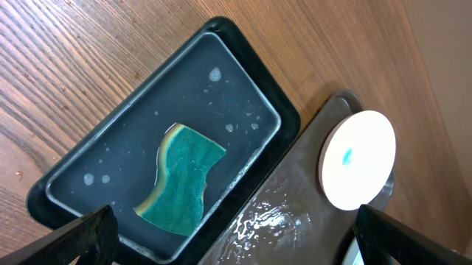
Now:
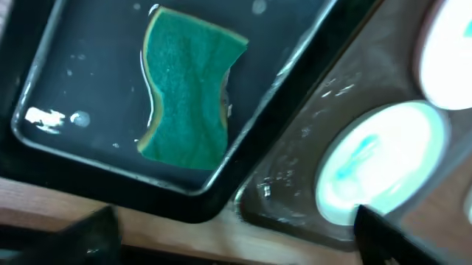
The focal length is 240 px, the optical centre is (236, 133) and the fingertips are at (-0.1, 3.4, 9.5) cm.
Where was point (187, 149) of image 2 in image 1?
[176, 217]
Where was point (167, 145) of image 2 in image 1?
[162, 211]
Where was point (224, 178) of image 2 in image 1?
[192, 247]
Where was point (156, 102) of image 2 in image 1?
[161, 180]
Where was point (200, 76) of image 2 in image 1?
[195, 166]
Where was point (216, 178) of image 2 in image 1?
[185, 247]
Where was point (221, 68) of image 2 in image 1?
[209, 163]
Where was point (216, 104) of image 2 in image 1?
[201, 186]
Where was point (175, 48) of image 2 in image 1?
[186, 148]
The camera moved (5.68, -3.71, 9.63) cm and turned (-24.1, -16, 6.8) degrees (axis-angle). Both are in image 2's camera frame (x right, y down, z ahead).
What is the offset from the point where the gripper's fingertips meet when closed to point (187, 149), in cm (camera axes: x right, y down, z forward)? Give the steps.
Same point in image 1: (176, 217)
Lens distortion: small
Corrected for the turn = (176, 217) rotated by (24.1, 16, -6.8) degrees = (250, 114)
Parallax in x = 250 - 187 = 63 px
Pixels from centre = 250 - 236 = 14 px
Depth = (focal length * move right - pixels from centre * move ahead) / parallax = (240 * 5.68 - 14 * 9.63) / 63 = (1363.2 - 134.82) / 63 = 1228.38 / 63 = 19.5 cm
Right of the camera = (x - centre x) * depth / focal length = (187 - 236) * 19.5 / 240 = -4.0 cm
Down from the camera = (y - centre y) * depth / focal length = (149 - 133) * 19.5 / 240 = 1.3 cm
From the fingertips = (right, down, depth) - fingertips = (-4.0, 1.3, 19.5) - (-0.1, 3.4, 9.5) = (-3.9, -2.1, 10.0) cm
Is that point where the fingertips would close? no
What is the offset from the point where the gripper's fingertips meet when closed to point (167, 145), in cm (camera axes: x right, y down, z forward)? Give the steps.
Same point in image 1: (162, 211)
Lens distortion: small
Corrected for the turn = (162, 211) rotated by (24.1, 16, -6.8) degrees = (237, 110)
Parallax in x = 237 - 167 = 70 px
Pixels from centre = 237 - 236 = 1 px
Depth = (focal length * move right - pixels from centre * move ahead) / parallax = (240 * 5.68 - 1 * 9.63) / 70 = (1363.2 - 9.63) / 70 = 1353.57 / 70 = 19.3 cm
Right of the camera = (x - centre x) * depth / focal length = (167 - 236) * 19.3 / 240 = -5.5 cm
Down from the camera = (y - centre y) * depth / focal length = (145 - 133) * 19.3 / 240 = 1.0 cm
From the fingertips = (right, down, depth) - fingertips = (-5.5, 1.0, 19.3) - (-0.1, 3.4, 9.5) = (-5.4, -2.4, 9.8) cm
Is that point where the fingertips would close? no
